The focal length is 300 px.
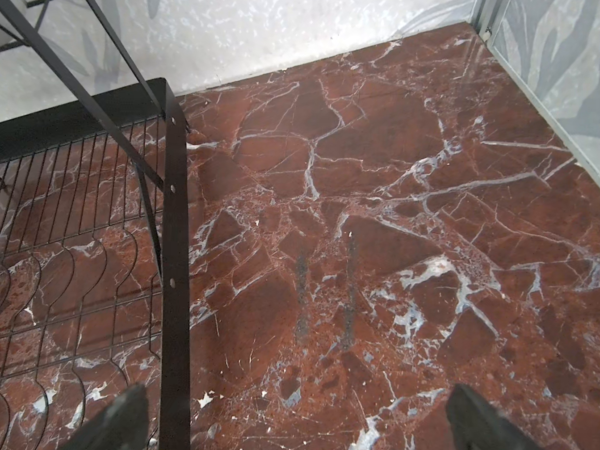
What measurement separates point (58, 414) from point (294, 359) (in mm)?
222

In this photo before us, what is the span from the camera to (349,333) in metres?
0.271

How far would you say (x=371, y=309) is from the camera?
278 millimetres

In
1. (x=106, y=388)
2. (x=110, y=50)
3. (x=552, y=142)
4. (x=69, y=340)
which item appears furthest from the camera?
(x=110, y=50)

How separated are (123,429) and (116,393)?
0.246 metres

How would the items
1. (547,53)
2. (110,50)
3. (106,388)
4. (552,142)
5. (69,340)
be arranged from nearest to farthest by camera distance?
(106,388), (69,340), (552,142), (547,53), (110,50)

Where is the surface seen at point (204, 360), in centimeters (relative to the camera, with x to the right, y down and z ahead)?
(-8.8, 11.6, 27.6)

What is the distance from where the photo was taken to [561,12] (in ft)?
1.202

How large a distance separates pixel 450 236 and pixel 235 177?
0.815 feet

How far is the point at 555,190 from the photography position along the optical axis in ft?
1.011

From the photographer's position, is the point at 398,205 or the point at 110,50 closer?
the point at 398,205

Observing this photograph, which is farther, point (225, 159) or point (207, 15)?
point (207, 15)

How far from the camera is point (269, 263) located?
312mm

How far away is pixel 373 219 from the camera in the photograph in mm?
320

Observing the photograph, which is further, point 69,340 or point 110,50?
point 110,50

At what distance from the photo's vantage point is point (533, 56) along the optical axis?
1.373 feet

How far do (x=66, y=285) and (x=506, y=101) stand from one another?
0.551m

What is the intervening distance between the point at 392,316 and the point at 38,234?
0.428 m

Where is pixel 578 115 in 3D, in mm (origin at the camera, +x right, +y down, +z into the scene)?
(340, -124, 372)

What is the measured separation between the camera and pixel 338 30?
0.463 m

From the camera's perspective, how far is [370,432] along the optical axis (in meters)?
0.235

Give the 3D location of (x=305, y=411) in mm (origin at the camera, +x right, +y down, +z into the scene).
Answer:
(5, 143, 247)

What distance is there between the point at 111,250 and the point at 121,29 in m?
0.288
